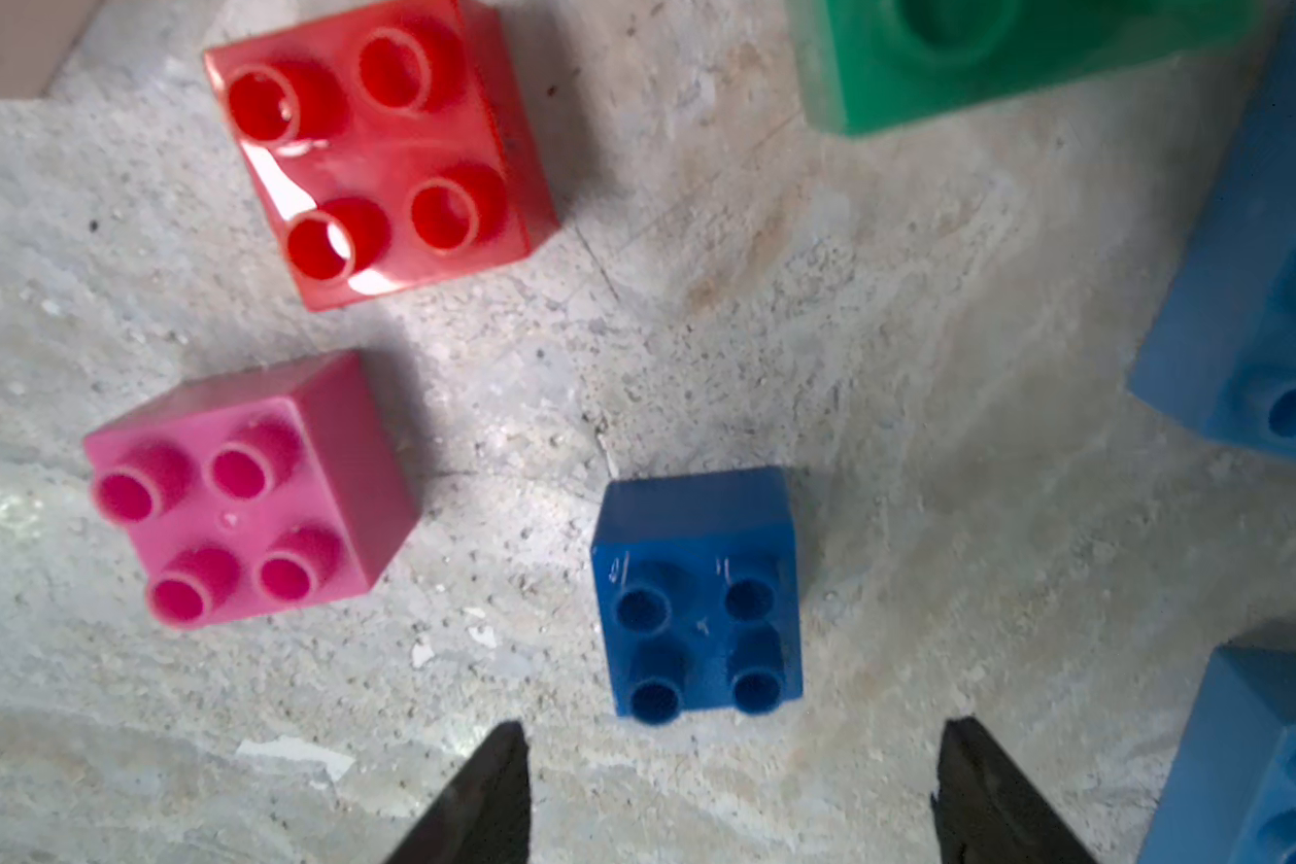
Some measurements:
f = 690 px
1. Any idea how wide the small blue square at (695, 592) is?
3.0 cm
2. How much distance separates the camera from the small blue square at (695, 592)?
10.6 cm
